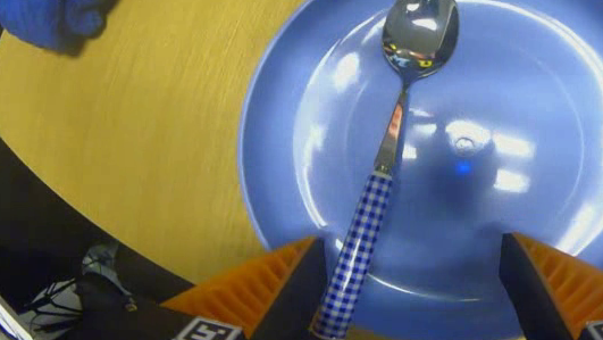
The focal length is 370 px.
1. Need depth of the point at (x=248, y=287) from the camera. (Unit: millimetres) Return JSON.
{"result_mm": 121}
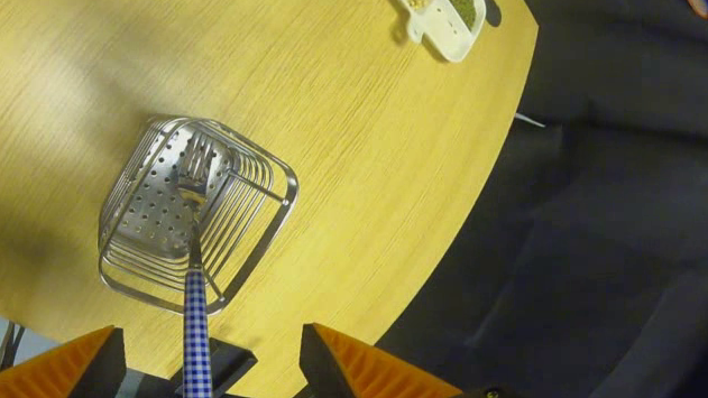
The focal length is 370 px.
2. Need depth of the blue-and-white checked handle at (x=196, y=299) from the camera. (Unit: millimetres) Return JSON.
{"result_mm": 167}
